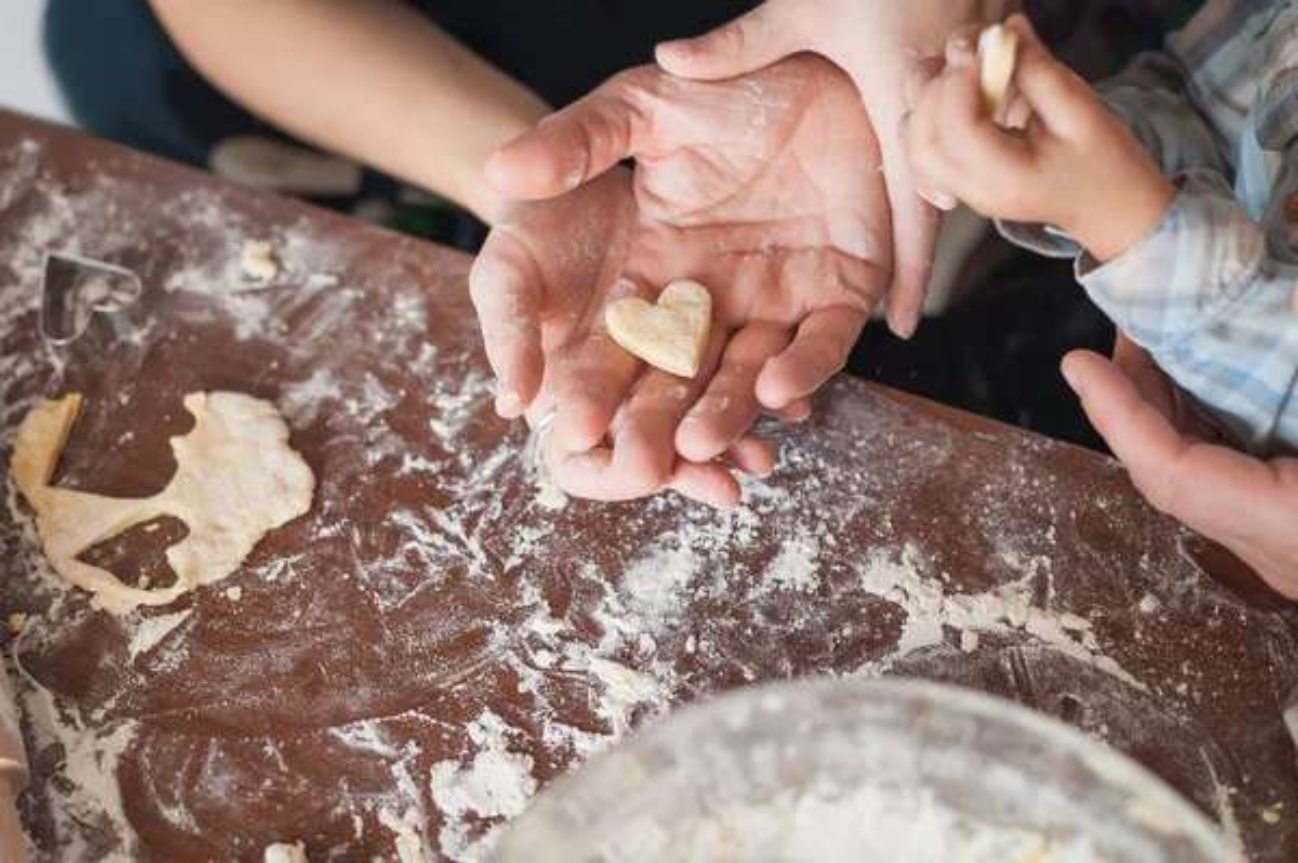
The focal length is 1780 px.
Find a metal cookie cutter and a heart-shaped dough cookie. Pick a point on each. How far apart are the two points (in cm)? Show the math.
Metal cookie cutter: at (83, 297), depth ~ 75.0 cm
Heart-shaped dough cookie: at (665, 327), depth ~ 67.1 cm
Gap in the image plane ~ 24.5 cm
Depth gap = 75.0 - 67.1 = 7.9 cm
Straight-line distance = sqrt(gap in the image plane**2 + depth gap**2) = sqrt(24.5**2 + 7.9**2) = 25.7 cm
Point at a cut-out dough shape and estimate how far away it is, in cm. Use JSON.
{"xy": [200, 494], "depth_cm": 68.8}
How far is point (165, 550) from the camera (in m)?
0.67
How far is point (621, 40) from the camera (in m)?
0.90
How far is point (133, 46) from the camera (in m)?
0.91
